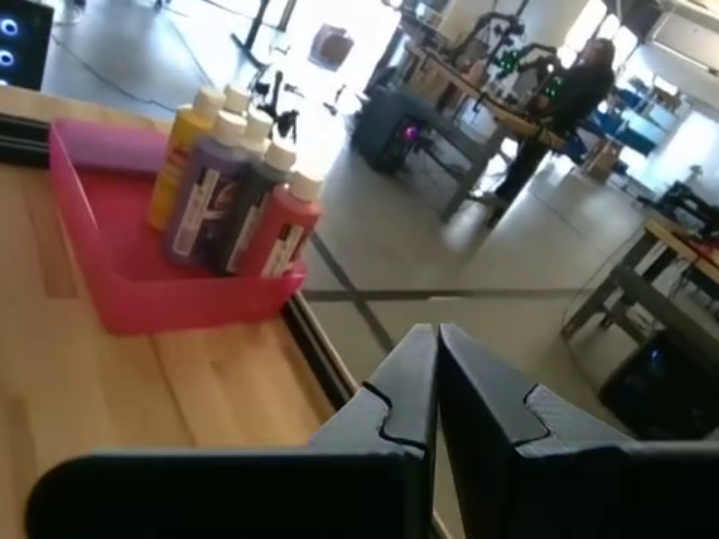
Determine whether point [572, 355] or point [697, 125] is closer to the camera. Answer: point [572, 355]
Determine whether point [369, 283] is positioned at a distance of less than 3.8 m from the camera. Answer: Yes.
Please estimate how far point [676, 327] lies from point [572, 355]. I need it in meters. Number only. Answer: 0.57
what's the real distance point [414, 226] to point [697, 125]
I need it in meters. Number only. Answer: 3.45
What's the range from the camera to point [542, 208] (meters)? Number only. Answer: 4.78
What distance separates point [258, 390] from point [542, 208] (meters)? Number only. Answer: 4.81
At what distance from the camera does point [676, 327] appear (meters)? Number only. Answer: 2.25
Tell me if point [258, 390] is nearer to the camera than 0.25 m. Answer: No.
